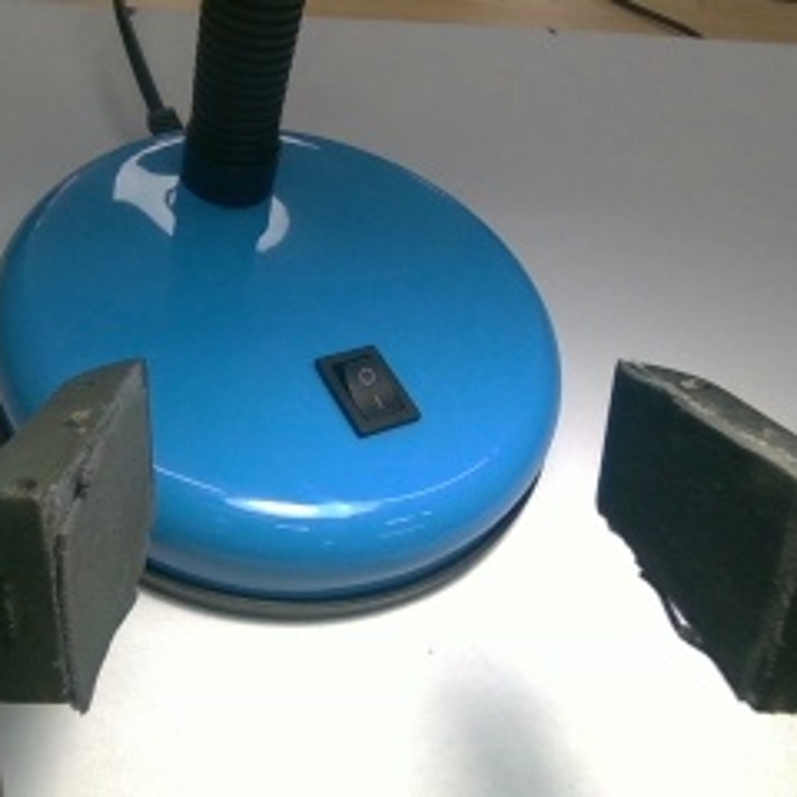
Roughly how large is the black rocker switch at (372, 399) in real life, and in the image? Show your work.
Physical span ≈ 1.9 cm
Edge pixels: (343, 353), (390, 426)
Apparent span = √((390 - 343)² + (426 - 353)²) = 87 px
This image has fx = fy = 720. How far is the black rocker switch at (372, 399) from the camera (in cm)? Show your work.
Distance from the camera = focal length · physical span / apparent span = 720 · 1.9 / 87 = 15.7 cm
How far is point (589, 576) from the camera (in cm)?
16.3
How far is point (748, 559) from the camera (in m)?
0.07
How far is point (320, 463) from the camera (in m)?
0.14
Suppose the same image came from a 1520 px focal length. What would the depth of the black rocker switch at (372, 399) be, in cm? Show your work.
Distance from the camera = focal length · physical span / apparent span = 1520 · 1.9 / 87 = 33.2 cm
